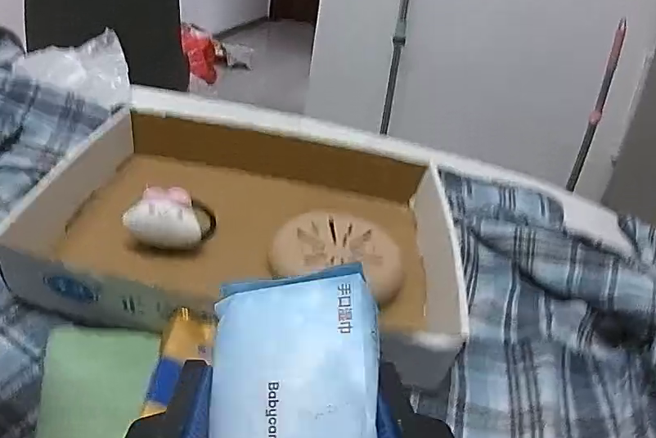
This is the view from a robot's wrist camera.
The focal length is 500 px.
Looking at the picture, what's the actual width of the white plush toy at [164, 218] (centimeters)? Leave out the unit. 4.4
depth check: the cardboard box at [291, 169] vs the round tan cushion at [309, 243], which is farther cardboard box
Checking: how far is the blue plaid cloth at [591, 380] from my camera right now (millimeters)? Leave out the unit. 255
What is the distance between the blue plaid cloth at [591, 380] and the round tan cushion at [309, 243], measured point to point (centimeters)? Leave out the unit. 19.6
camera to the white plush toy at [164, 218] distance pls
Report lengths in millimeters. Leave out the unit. 291
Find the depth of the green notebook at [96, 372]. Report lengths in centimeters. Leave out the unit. 21.4
